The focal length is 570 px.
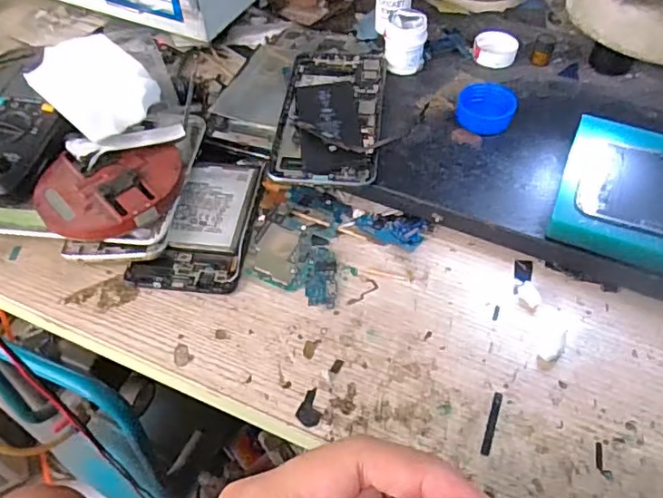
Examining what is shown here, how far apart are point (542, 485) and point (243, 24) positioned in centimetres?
46.6

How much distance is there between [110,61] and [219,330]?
0.686ft

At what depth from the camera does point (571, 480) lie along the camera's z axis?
284 millimetres

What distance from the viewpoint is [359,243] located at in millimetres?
381

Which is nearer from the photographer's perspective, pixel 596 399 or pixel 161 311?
pixel 596 399

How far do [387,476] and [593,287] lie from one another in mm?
221

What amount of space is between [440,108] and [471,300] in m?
0.157

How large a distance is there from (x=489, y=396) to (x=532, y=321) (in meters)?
0.060

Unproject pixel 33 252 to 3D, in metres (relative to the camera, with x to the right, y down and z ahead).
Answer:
(-0.201, 0.002, 0.381)

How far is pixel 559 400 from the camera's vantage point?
1.021 ft

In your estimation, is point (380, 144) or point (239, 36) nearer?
point (380, 144)

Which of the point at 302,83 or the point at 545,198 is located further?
the point at 302,83

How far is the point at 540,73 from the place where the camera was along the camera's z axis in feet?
1.508

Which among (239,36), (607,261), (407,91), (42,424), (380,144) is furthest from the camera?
(42,424)

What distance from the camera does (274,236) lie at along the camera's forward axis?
1.253 ft

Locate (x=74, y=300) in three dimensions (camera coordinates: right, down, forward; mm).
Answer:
(-162, 33, 357)

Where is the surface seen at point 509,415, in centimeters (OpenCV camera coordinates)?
(9.6, 8.9, 30.6)

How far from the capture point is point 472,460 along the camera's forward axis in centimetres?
29.1

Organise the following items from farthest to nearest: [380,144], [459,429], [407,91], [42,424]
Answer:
1. [42,424]
2. [407,91]
3. [380,144]
4. [459,429]

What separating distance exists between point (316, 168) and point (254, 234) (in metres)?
0.062

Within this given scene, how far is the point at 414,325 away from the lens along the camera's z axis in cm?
34.1

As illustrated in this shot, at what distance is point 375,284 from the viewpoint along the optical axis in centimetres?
36.1

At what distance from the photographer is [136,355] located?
0.332 meters
